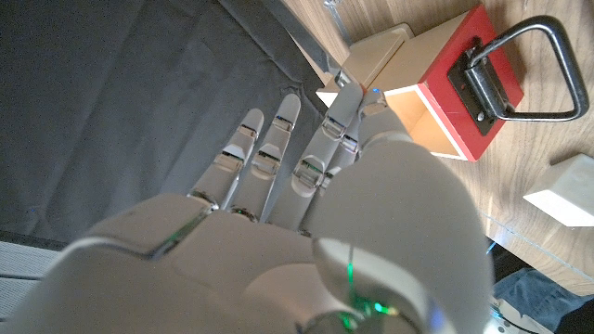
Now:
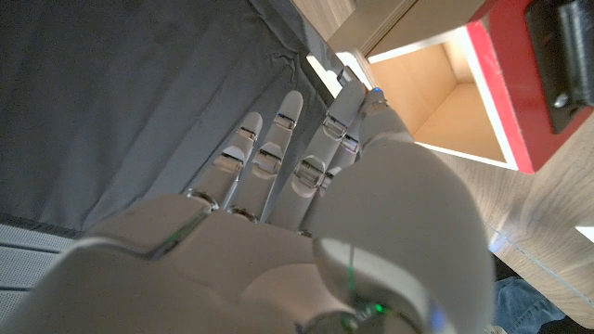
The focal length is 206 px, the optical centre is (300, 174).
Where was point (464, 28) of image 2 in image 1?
[416, 86]
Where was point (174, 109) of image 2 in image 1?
[203, 140]
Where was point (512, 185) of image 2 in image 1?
[487, 173]
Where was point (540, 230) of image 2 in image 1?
[517, 209]
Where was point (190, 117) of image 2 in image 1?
[216, 145]
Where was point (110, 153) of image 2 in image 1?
[151, 182]
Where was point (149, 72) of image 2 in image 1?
[184, 112]
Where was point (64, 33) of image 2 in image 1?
[123, 91]
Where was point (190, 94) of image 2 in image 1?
[216, 126]
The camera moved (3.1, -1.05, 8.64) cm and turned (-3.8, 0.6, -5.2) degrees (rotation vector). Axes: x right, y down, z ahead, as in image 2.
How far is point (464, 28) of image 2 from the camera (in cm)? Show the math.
In image 1: (416, 86)
Lens distortion: small, but non-square pixels can throw off triangulation
Depth ≈ 10.9 cm
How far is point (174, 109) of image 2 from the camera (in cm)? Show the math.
In image 1: (203, 140)
Lens distortion: small
Corrected for the turn = (203, 140) rotated by (3.8, -0.6, 5.2) degrees = (203, 117)
Shift in x = 203 - 174 = 29 px
Pixels from centre = 203 - 300 = -97 px
Depth = (focal length × move right - pixels from centre × move ahead) / shift = (206 × 3.1 - (-97) × 8.64) / 29 = (638.6 - (-838.08)) / 29 = 1476.68 / 29 = 50.9 cm
